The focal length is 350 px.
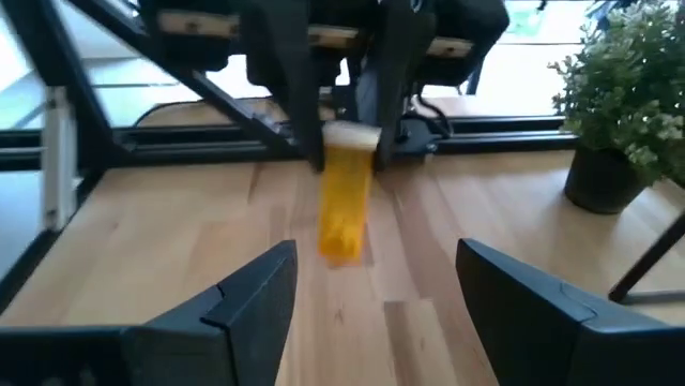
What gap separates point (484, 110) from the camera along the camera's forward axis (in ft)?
1.884

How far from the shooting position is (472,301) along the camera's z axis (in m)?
0.095

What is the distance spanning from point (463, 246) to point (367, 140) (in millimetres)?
60

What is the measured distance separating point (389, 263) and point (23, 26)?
41.5 centimetres

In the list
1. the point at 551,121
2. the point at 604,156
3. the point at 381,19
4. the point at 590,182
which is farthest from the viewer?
the point at 551,121

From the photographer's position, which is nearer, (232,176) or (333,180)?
(333,180)

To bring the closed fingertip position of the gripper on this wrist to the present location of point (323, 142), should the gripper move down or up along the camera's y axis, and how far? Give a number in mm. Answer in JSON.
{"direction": "up", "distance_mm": 41}

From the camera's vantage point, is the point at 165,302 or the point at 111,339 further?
the point at 165,302

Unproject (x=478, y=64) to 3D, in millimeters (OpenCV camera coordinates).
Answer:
(83, -82, 219)

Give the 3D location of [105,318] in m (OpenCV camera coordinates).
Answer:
(-0.201, 0.103, 0.283)

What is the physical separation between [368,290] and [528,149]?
0.334 meters

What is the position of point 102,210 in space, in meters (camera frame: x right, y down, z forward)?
(-0.274, 0.018, 0.381)

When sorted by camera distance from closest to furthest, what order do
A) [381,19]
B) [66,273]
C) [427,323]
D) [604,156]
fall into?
[381,19], [427,323], [66,273], [604,156]

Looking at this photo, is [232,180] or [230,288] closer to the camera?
[230,288]

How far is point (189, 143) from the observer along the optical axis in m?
0.472

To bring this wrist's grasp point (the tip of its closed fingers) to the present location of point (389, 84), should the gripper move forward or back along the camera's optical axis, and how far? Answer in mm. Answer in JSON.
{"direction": "forward", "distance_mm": 52}

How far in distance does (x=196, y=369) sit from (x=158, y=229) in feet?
1.182

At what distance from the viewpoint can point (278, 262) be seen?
86mm

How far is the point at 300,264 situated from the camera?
1.089ft

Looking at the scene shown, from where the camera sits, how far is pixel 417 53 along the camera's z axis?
171 mm

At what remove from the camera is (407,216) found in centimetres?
38.7

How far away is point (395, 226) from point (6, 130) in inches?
21.00

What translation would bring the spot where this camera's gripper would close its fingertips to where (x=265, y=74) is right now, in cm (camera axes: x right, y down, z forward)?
(-5.0, -7.5, 5.5)

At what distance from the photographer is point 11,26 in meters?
0.326

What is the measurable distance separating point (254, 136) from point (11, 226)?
0.880 feet

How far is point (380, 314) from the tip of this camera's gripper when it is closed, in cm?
20.2

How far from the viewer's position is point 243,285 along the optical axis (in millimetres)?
72
